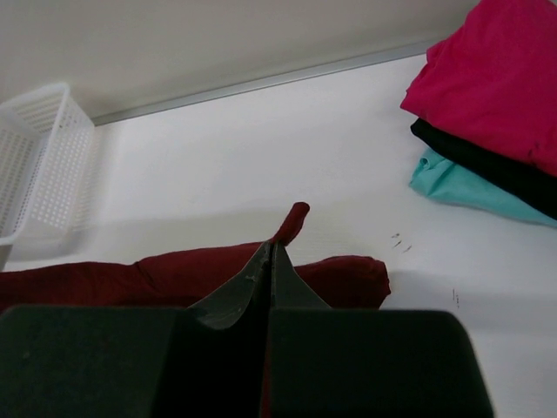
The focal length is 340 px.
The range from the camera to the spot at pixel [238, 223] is 532 millimetres.
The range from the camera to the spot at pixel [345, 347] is 32 millimetres.
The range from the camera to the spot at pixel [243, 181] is 559 millimetres.
